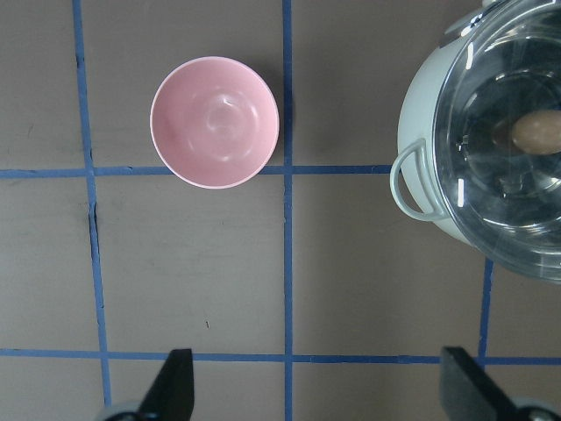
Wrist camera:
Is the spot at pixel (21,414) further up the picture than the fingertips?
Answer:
No.
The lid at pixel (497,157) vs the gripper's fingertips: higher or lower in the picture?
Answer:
The lid at pixel (497,157) is higher in the picture.
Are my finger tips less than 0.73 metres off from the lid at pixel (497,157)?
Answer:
yes
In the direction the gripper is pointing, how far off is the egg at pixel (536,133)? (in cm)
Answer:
23.7 centimetres along the approach axis.
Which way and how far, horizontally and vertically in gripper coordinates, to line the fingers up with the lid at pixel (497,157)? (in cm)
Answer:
To center the lid at pixel (497,157) on the tool axis, the gripper moves 20.8 centimetres to the right and 8.6 centimetres up.
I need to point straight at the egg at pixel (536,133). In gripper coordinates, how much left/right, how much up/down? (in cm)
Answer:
In gripper coordinates, pointing the fingers straight at the egg at pixel (536,133) calls for a shift of 23.0 centimetres to the right and 10.8 centimetres up.
